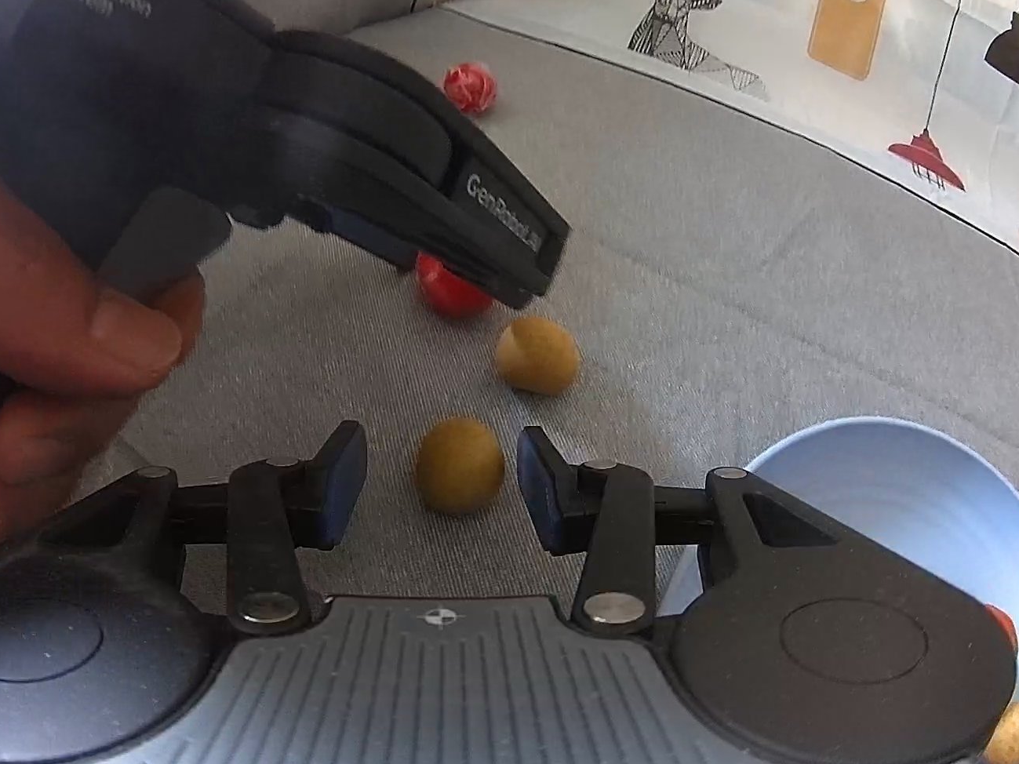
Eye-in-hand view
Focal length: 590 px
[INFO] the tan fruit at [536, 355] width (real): 29 mm
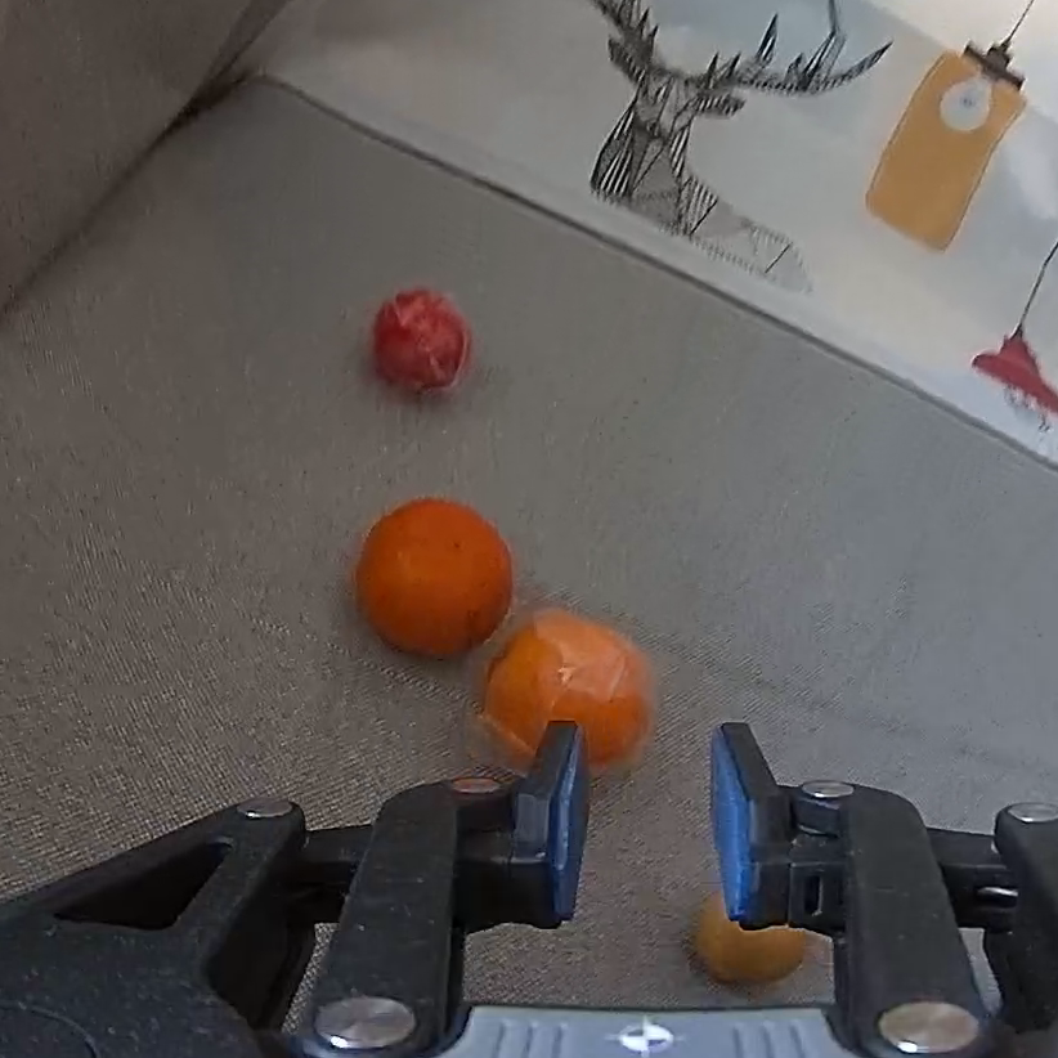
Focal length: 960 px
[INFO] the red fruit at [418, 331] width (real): 30 mm
